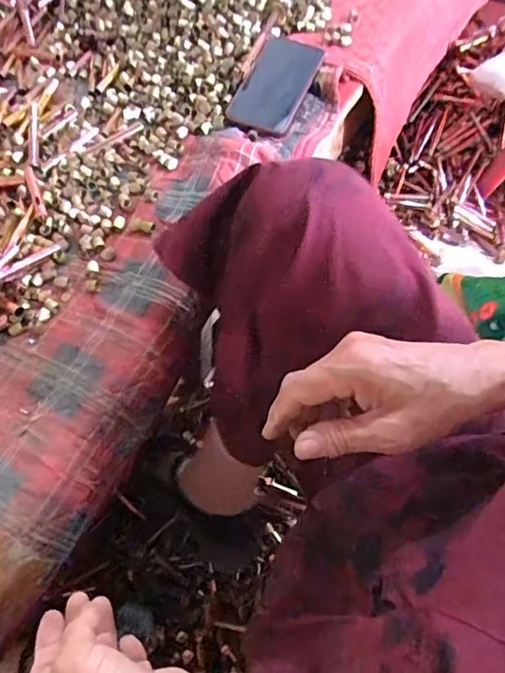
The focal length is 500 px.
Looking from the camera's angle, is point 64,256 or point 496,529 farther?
point 64,256

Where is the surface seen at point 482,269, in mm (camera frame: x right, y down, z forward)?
(451, -131, 984)

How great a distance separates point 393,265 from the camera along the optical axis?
382mm

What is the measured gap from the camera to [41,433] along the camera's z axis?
43.0cm

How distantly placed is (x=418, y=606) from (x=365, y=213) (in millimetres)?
259

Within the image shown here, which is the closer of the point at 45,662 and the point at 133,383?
the point at 45,662

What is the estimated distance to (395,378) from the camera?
28.3 cm

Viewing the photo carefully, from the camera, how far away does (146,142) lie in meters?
0.593

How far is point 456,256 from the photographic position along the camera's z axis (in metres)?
1.001

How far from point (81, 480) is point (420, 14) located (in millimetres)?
795

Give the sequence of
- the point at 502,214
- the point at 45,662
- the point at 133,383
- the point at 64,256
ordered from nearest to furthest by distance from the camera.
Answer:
the point at 45,662
the point at 133,383
the point at 64,256
the point at 502,214

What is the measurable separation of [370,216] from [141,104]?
37.9cm

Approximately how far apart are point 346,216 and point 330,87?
0.306 m

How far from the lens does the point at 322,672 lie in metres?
0.322

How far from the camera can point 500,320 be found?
63.3 cm

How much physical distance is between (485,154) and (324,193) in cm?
77.3

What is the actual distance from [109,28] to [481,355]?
656 millimetres

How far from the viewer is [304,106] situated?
59.1 cm

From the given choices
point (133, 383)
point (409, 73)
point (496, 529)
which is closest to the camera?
point (496, 529)

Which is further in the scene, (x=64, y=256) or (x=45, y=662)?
(x=64, y=256)

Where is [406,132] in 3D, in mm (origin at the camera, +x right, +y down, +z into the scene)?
(310, -411, 1011)

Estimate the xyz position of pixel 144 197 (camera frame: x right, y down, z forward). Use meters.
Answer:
(-0.119, -0.152, 0.551)

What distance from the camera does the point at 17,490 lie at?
0.408 m
